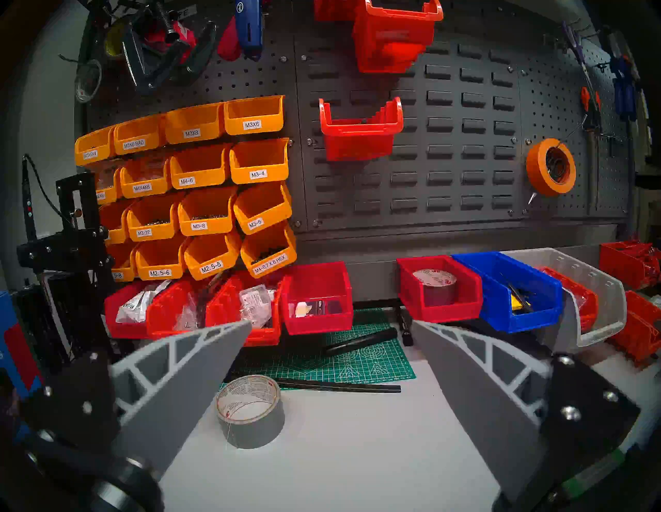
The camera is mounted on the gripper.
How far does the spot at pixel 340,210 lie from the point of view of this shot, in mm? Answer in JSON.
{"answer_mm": 489}

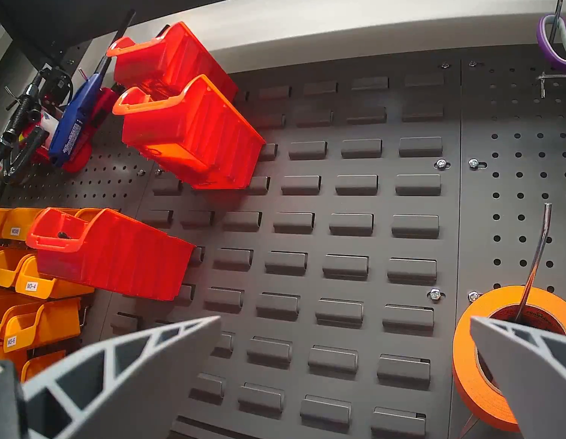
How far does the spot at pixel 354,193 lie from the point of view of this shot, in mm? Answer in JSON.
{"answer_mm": 429}

